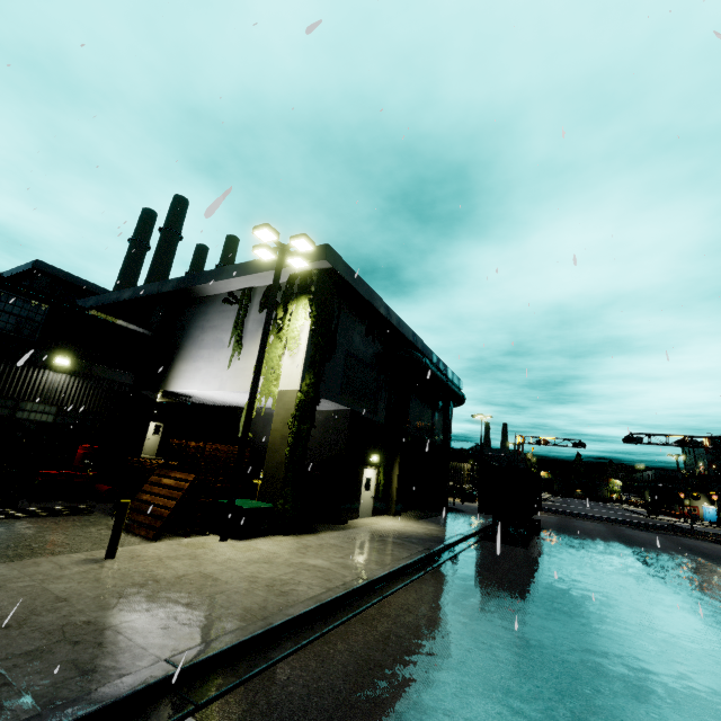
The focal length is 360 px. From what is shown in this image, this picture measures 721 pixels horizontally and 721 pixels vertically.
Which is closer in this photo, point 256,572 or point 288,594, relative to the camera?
point 288,594

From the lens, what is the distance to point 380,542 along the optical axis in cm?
1297

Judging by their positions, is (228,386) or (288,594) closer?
(288,594)

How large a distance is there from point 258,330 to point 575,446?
4472 centimetres

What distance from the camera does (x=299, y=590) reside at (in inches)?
290

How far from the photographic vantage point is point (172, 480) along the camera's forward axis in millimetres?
11414

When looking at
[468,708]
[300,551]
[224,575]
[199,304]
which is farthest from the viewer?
[199,304]

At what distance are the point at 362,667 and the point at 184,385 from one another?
14957 mm

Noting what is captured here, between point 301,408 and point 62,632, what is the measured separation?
8.81 metres

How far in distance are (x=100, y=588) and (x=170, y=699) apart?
10.6ft

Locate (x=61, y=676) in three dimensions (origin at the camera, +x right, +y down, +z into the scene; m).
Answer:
(-3.31, 3.50, 3.99)

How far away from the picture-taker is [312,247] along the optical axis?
41.5 ft

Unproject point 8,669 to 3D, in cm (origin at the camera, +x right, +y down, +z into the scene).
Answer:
(-390, 342, 399)

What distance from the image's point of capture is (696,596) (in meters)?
12.0

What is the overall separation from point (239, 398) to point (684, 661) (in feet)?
54.4

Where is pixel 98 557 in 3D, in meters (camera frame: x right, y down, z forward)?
(-5.73, 4.30, 7.88)

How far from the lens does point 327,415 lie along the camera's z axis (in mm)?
17672

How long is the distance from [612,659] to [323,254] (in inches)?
532

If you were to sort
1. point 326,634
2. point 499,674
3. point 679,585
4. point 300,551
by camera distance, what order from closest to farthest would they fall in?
point 499,674 < point 326,634 < point 300,551 < point 679,585

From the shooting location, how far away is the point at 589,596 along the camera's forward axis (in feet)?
34.4

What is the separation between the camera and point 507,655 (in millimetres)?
6332

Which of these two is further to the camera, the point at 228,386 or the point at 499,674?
the point at 228,386

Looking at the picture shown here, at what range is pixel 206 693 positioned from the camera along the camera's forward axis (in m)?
4.30
